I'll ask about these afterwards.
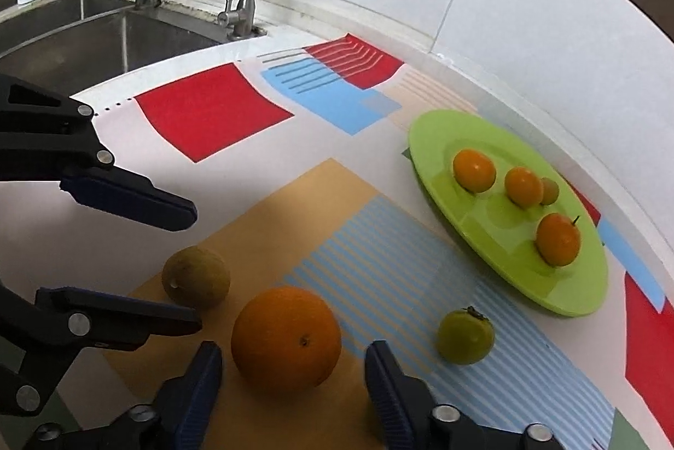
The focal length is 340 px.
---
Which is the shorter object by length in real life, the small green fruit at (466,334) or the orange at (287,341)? The small green fruit
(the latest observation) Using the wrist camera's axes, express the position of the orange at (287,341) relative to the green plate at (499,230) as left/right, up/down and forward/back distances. Left by 153 mm, down by 48 mm, back by 102 mm
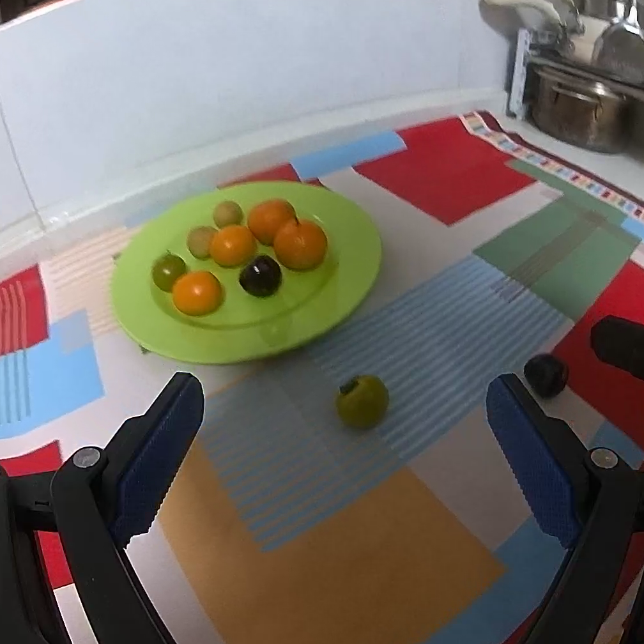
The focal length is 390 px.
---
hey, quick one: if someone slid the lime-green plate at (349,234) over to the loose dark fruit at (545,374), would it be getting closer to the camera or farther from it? Closer
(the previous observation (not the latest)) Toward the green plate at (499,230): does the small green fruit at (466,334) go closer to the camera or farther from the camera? Farther
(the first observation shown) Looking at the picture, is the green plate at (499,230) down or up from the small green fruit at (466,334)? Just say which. Up
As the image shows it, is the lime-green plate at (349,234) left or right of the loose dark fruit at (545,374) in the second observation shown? Left
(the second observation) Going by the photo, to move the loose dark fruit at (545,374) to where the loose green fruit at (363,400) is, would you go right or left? Left
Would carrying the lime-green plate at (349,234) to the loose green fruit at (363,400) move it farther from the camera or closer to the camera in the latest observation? Closer
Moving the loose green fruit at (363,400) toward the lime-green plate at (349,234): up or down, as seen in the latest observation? Up
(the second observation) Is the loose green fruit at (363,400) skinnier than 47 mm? Yes
